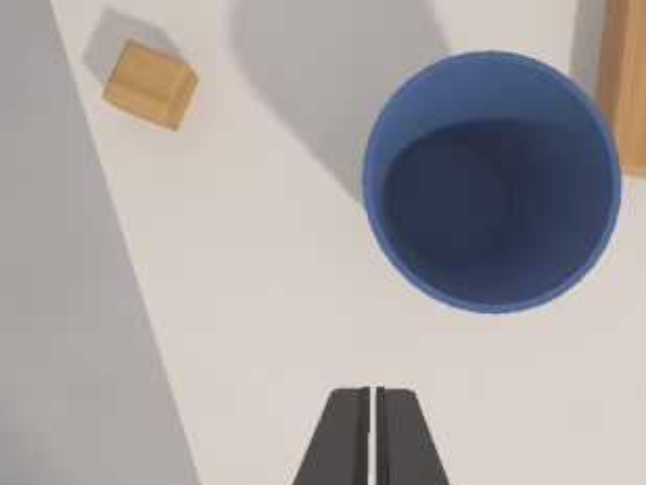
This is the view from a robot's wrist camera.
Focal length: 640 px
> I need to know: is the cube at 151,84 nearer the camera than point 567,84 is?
no
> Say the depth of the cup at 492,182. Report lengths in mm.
About 293 millimetres.
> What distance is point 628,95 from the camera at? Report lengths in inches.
Roughly 10.7 inches from the viewpoint.
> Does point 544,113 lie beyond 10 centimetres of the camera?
yes
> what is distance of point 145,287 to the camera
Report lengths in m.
Looks like 0.298 metres.
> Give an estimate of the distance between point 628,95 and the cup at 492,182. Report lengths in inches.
2.8 inches or so.
